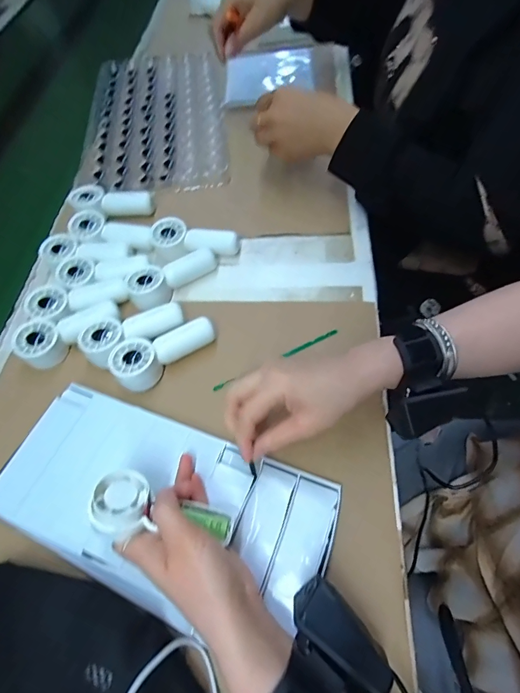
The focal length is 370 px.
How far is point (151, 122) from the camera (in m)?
0.64
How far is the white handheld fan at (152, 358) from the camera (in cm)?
40.6
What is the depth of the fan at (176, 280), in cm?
45.6
